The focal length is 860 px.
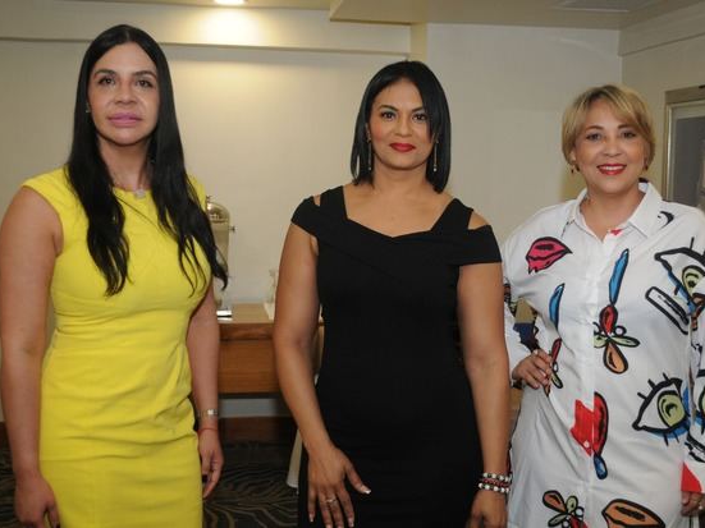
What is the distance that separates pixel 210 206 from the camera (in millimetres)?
4338

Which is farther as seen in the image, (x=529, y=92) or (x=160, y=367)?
(x=529, y=92)

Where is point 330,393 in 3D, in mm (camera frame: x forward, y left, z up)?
(1851, 47, -279)

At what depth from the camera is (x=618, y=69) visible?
173 inches

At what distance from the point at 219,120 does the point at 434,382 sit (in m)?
3.12

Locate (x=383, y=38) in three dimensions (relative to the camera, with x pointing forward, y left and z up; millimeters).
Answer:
(4517, -162, 1186)

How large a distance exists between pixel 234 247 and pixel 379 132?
2898 mm

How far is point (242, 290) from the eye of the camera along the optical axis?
471cm

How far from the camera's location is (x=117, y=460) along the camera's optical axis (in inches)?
68.3

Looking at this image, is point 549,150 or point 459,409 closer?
point 459,409

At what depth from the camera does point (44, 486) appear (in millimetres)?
1672

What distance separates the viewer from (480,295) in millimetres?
1847

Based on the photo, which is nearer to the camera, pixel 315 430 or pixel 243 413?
pixel 315 430

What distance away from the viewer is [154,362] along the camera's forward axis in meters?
1.76

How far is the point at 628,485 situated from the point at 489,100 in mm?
2801

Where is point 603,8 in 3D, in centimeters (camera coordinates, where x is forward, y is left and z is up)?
(386, -114, 116)

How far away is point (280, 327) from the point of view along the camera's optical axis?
6.19ft

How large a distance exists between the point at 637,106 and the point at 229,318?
8.65 feet

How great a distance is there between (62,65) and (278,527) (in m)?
2.59

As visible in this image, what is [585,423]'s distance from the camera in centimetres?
189

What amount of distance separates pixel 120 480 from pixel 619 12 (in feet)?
10.6
